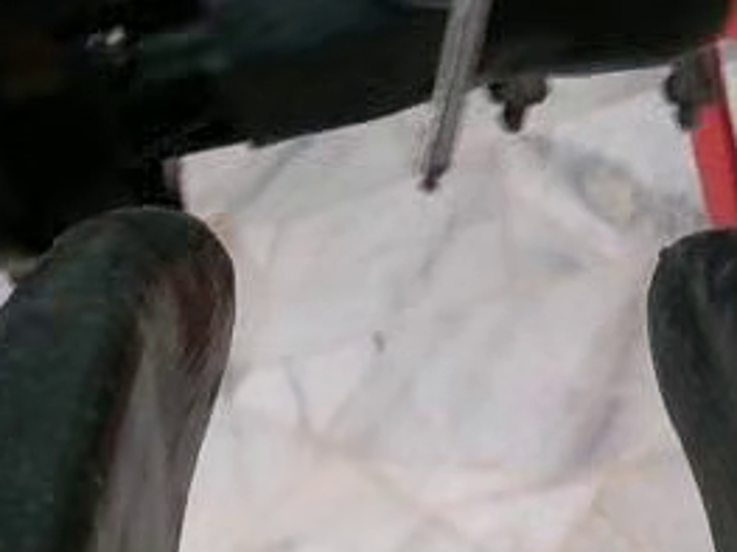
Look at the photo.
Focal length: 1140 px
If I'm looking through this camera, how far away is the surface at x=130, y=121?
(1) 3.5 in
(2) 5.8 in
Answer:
(2)
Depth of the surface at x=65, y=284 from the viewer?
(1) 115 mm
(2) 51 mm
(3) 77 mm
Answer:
(3)
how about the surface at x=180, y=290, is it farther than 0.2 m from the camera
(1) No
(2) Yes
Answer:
(1)
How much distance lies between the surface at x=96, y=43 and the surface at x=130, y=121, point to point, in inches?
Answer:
0.4 in.
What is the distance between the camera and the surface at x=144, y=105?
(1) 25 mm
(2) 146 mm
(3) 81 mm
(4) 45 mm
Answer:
(2)
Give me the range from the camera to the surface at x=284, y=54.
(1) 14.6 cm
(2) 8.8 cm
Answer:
(1)
